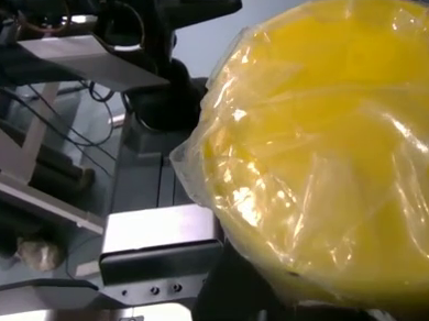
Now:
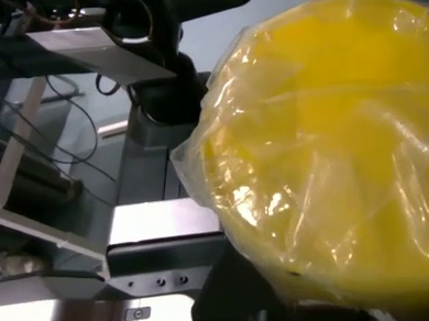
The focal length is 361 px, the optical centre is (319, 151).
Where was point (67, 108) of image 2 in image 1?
[77, 101]
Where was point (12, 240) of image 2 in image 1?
[28, 224]
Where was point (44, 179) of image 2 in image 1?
[58, 166]
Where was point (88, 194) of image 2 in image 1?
[100, 182]
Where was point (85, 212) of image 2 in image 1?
[98, 200]
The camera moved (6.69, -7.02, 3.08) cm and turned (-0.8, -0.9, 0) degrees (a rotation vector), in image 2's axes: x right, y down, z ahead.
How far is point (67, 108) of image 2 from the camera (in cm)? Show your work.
Same point in image 1: (77, 101)
Lens distortion: small
Without the rotation = (77, 101) rotated by (0.8, 0.9, 0) degrees = (85, 96)
Parallax in x = 85 - 67 = 18 px
Pixels from centre = 85 - 319 = -234 px
Depth = (focal length * move right - pixels from centre * move ahead) / parallax = (361 * 6.69 - (-234) * 3.08) / 18 = (2415.09 - (-720.72)) / 18 = 3135.81 / 18 = 174.2 cm
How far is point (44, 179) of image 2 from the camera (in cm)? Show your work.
Same point in image 1: (58, 166)
Lens distortion: small
Without the rotation = (58, 166) rotated by (0.8, 0.9, 0) degrees = (67, 161)
Parallax in x = 67 - 44 = 23 px
Pixels from centre = 67 - 319 = -252 px
Depth = (focal length * move right - pixels from centre * move ahead) / parallax = (361 * 6.69 - (-252) * 3.08) / 23 = (2415.09 - (-776.16)) / 23 = 3191.25 / 23 = 138.8 cm
